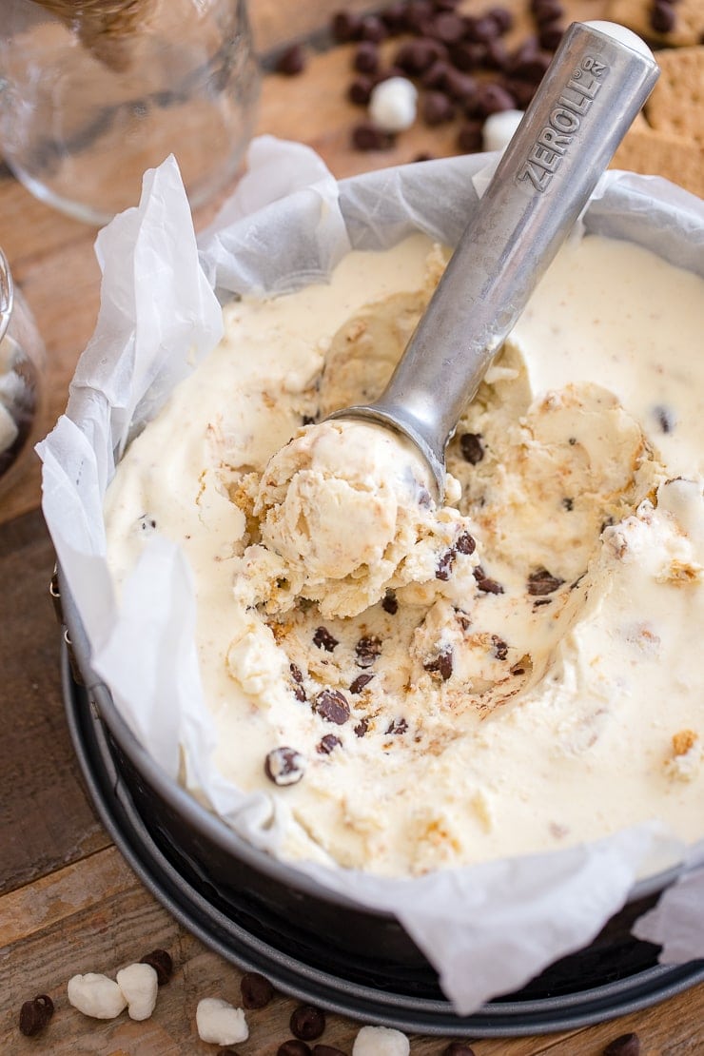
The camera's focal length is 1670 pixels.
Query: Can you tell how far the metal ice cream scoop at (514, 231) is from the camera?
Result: 20.7 in
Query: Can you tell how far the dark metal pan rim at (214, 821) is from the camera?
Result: 18.2 in
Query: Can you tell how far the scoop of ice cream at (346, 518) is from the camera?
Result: 19.6 in
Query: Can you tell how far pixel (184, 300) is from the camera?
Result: 21.4 in
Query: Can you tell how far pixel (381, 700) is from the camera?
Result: 20.4 in
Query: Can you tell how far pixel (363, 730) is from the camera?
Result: 20.0 in
